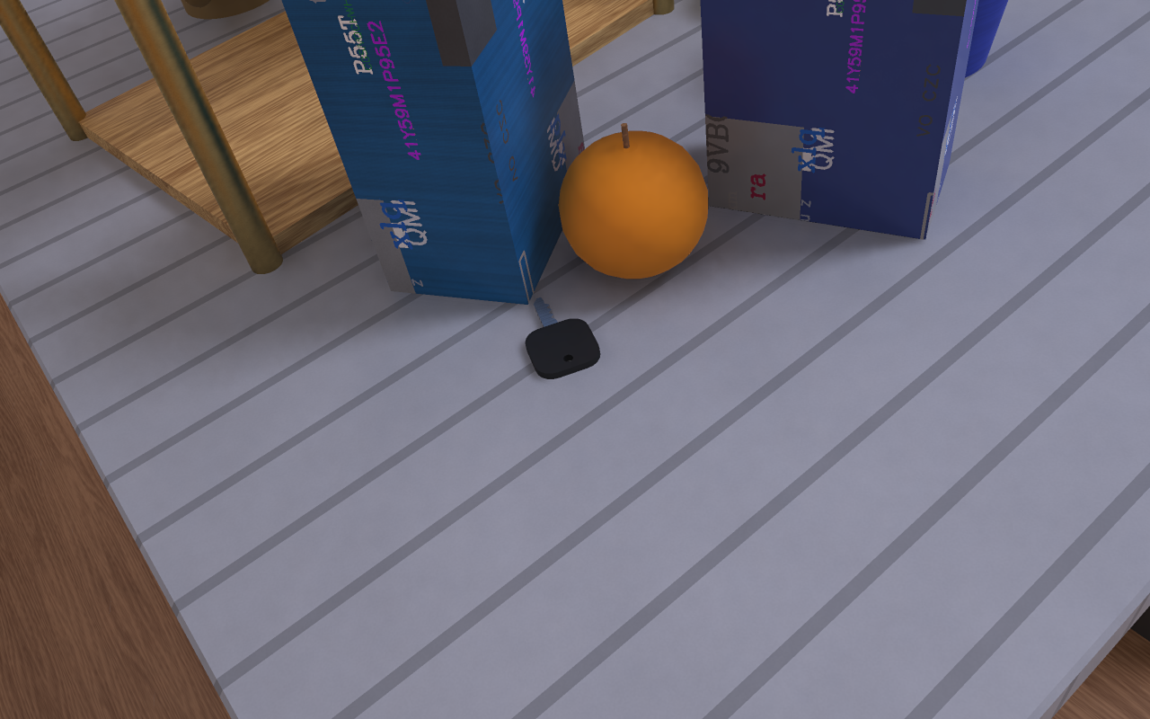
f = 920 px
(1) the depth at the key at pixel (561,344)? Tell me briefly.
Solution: 14.7in or so.
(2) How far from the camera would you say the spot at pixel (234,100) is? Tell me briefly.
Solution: Depth: 21.5in.
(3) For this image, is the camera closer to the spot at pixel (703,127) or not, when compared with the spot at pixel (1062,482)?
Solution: No.
